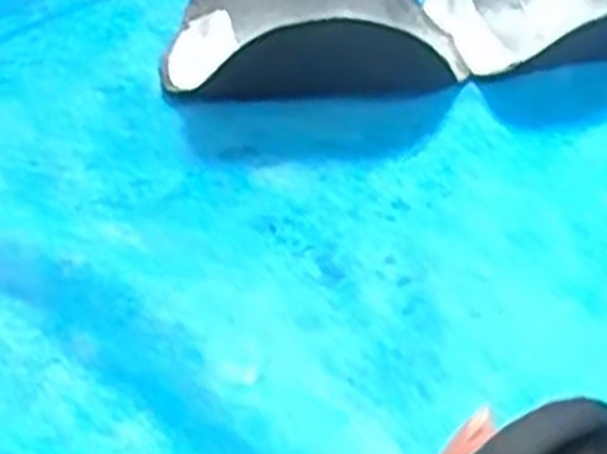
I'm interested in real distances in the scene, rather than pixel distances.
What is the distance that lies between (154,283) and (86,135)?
0.106 metres

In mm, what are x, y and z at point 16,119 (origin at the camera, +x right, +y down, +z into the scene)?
(-127, -48, 440)

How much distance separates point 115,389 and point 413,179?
6.31 inches

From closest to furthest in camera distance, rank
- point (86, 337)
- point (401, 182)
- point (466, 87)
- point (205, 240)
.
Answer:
point (86, 337), point (205, 240), point (401, 182), point (466, 87)

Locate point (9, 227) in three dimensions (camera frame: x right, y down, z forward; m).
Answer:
(-0.113, 0.000, 0.382)

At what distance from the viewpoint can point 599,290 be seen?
381mm

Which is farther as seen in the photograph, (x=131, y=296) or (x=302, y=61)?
(x=302, y=61)

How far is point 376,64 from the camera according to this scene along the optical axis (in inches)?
17.51

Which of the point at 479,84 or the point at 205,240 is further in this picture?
the point at 479,84

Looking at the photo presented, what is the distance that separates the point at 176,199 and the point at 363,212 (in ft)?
0.250

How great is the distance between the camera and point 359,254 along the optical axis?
15.22 inches

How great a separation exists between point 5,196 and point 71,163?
0.102ft

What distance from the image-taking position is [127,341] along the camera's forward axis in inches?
13.45

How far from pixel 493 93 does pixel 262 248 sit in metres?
0.155

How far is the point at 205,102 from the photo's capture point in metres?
0.442

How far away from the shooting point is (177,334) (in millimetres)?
338

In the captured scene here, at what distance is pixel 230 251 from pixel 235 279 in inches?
0.60

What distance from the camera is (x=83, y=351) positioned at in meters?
0.341

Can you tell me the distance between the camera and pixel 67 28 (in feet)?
1.630

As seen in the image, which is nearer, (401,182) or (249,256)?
(249,256)

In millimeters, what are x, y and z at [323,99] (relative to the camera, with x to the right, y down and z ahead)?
(9, -58, 455)

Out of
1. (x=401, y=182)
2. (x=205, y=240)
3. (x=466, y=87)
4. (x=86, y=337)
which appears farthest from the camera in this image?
(x=466, y=87)

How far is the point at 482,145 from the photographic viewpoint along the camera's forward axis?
0.444m
